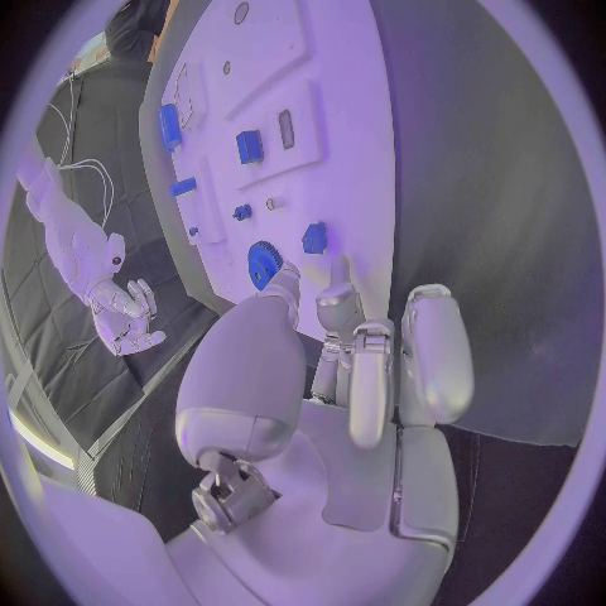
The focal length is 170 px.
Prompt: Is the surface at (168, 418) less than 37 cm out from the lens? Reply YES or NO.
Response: NO.

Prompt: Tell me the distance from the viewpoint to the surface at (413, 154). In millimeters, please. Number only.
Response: 83

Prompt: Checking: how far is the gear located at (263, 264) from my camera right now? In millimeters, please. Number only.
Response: 198

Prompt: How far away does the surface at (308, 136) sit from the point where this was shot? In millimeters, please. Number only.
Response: 104

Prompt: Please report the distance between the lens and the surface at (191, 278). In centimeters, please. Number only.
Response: 50.8

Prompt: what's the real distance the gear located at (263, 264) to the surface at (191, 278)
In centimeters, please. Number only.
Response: 45.9

